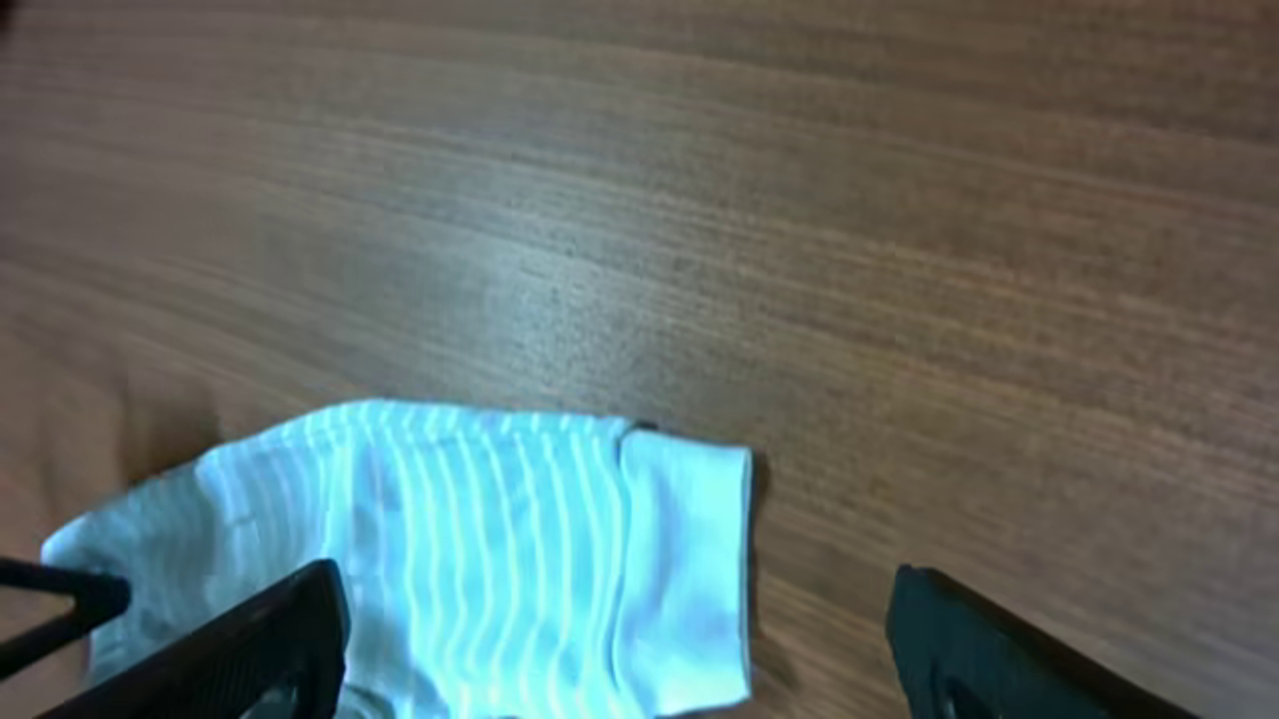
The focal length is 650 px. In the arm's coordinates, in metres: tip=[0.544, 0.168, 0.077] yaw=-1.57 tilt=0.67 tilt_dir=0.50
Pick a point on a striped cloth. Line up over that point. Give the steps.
Striped cloth: pixel (530, 536)
Going straight down, the gripper lands at: (743, 532)
Gap right in the image ≈ -0.066 m
Gap up in the image ≈ -0.005 m
Image right, in the arm's axes = (cos(yaw), sin(yaw)) = (cos(-1.57), sin(-1.57)) = (0.001, -1.000)
Image up, in the arm's axes = (-sin(yaw), cos(yaw)) = (1.000, 0.001)
Move = gap right × image right + gap up × image up = -0.066 × (0.001, -1.000) + (-0.005) × (1.000, 0.001) = (-0.005, 0.066) m
New position = tip + move = (0.544, 0.168) + (-0.005, 0.066) = (0.539, 0.234) m
Length of the move = √((-0.005)² + 0.066²) = 0.066 m
Lined up before the move (within 0.02 m)? 0.066 ≥ 0.02, so no
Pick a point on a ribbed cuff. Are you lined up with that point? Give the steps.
Ribbed cuff: pixel (682, 648)
Going straight down, the gripper lands at: (743, 532)
Gap right in the image ≈ -0.017 m
Gap up in the image ≈ -0.031 m
Image right, in the arm's axes = (cos(yaw), sin(yaw)) = (cos(-1.57), sin(-1.57)) = (0.001, -1.000)
Image up, in the arm's axes = (-sin(yaw), cos(yaw)) = (1.000, 0.001)
Move = gap right × image right + gap up × image up = -0.017 × (0.001, -1.000) + (-0.031) × (1.000, 0.001) = (-0.031, 0.017) m
New position = tip + move = (0.544, 0.168) + (-0.031, 0.017) = (0.513, 0.185) m
Length of the move = √((-0.031)² + 0.017²) = 0.035 m
Lined up (within 0.02 m)? 0.035 ≥ 0.02, so no
